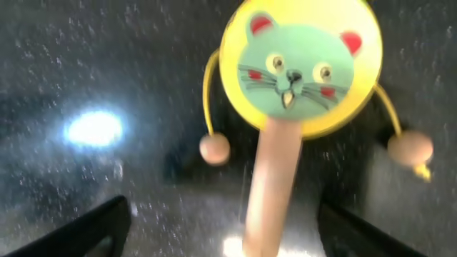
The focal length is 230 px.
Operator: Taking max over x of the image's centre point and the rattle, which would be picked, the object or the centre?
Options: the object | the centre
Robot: the object
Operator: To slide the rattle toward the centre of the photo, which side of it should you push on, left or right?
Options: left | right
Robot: right
